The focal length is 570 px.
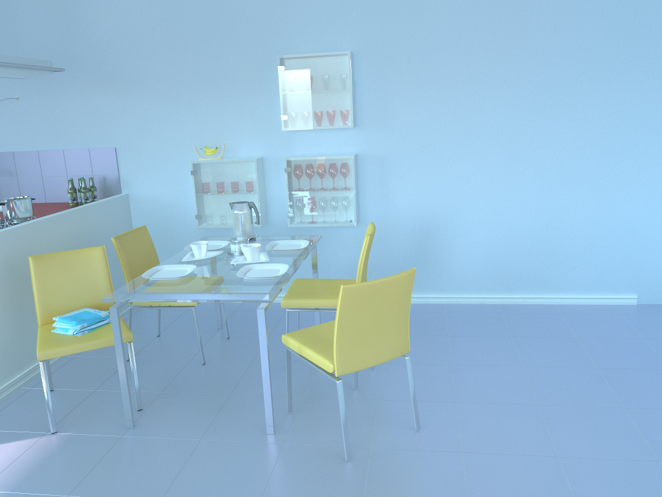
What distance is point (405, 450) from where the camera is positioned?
224 cm

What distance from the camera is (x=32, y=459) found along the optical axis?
7.54 feet

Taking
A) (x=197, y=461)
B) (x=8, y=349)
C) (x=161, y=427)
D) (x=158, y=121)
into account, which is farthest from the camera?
(x=158, y=121)

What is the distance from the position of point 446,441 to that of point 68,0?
3574mm

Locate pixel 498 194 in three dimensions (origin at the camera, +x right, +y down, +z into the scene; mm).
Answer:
(1070, -344, 3657)

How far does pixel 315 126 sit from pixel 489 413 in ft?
6.53

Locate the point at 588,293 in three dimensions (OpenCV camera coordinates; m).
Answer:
(1.67, 0.29, 3.72)

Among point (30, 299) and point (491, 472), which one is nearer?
point (491, 472)

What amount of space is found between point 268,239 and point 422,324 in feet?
3.53

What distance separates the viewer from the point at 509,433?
7.61 ft

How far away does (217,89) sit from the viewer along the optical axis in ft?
12.4

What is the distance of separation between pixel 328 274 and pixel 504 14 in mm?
1961

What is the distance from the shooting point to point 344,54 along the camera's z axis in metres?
3.44

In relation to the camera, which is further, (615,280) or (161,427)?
(615,280)

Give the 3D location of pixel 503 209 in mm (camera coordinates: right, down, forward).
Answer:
(1105, -247, 3676)

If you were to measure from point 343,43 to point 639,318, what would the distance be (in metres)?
2.46

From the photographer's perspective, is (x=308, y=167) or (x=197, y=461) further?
(x=308, y=167)

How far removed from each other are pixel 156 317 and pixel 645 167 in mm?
3258

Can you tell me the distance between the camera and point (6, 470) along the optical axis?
2234 mm

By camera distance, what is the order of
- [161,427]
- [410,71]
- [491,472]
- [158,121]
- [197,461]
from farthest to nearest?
[158,121], [410,71], [161,427], [197,461], [491,472]

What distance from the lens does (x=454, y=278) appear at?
3.83 metres

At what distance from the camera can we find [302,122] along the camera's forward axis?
3577mm

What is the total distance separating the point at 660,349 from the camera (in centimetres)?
302
